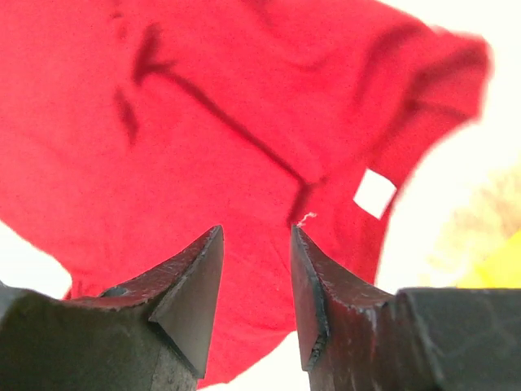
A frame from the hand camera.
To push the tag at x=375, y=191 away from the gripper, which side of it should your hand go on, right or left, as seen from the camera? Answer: left
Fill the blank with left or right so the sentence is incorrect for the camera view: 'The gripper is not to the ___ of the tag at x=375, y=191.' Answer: left
